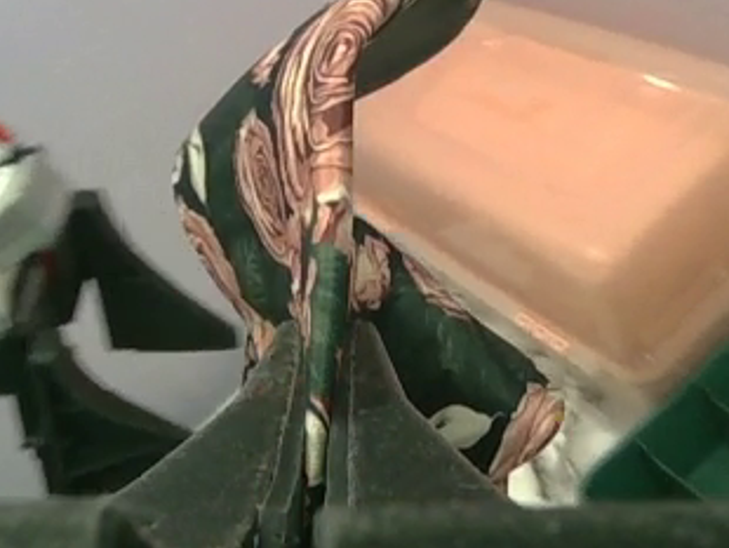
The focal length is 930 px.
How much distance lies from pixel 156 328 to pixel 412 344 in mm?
404

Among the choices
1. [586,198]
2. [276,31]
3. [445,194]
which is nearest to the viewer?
[586,198]

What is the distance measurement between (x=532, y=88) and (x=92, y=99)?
0.392 metres

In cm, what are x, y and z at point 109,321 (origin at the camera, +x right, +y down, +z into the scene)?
(-14.8, 2.7, 53.9)

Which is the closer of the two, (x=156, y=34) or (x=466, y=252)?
(x=466, y=252)

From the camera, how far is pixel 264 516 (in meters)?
0.077

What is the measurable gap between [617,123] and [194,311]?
329 mm

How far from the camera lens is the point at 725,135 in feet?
1.962

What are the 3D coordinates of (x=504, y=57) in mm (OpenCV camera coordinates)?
(118, -183, 772)

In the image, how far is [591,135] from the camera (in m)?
0.657

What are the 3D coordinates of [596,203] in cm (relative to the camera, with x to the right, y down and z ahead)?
(15.3, -4.7, 60.9)

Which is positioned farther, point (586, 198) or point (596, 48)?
point (596, 48)

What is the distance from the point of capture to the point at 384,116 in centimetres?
79.6

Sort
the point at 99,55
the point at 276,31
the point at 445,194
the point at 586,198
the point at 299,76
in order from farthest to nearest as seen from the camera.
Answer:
the point at 276,31 → the point at 99,55 → the point at 445,194 → the point at 586,198 → the point at 299,76

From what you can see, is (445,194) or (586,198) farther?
(445,194)

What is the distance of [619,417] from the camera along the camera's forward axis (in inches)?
29.29

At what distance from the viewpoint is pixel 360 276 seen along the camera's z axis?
0.499 feet

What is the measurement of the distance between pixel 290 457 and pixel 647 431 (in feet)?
1.922

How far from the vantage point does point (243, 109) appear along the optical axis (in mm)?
151

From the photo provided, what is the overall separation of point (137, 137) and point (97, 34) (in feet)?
0.339

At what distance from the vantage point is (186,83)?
871mm

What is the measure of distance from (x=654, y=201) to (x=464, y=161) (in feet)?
0.538

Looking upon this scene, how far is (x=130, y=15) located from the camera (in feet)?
2.685
